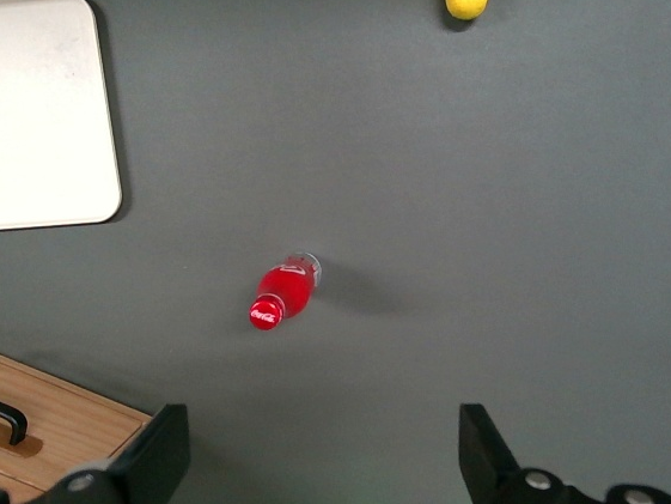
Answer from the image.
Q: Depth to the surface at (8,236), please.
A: Approximately 603 mm.
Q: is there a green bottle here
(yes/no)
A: No.
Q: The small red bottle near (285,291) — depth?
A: Approximately 444 mm.
